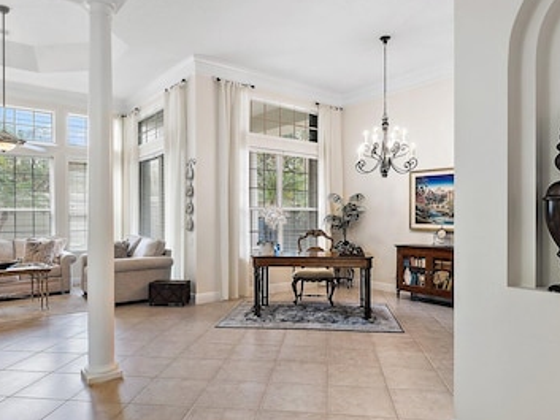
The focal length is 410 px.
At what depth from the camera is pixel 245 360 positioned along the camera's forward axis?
3.41m

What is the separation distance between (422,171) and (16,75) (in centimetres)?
633

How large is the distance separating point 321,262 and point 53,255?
4585mm

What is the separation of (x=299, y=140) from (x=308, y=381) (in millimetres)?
4651

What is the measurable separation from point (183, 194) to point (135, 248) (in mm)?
1366

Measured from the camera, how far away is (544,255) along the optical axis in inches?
77.3

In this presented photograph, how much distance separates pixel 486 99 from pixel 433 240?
4126 millimetres

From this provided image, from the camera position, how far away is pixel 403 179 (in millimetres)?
6427

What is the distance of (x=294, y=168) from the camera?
274 inches

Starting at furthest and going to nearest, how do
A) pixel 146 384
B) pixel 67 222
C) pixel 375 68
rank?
pixel 67 222
pixel 375 68
pixel 146 384

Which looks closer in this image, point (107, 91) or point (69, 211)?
point (107, 91)

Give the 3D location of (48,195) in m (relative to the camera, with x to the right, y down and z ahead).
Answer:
(-4.06, -0.25, 7.28)

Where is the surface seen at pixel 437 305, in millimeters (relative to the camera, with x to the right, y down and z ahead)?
(2113, 1281, 5514)

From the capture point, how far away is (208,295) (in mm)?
5801

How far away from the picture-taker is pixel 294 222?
22.7ft

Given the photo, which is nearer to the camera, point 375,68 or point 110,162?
point 110,162

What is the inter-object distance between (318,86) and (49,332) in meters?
5.14

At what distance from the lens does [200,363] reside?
11.0ft

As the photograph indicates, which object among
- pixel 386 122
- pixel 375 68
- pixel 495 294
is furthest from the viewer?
pixel 375 68

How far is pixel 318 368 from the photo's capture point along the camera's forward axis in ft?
10.6

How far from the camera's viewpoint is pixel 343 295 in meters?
6.24

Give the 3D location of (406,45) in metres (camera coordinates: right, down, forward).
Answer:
(1.59, -2.06, 5.17)
